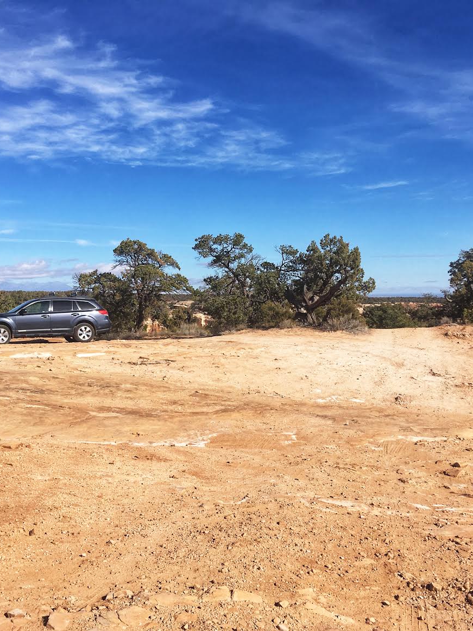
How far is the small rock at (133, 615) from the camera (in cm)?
353.9
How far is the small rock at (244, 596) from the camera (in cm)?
386.7
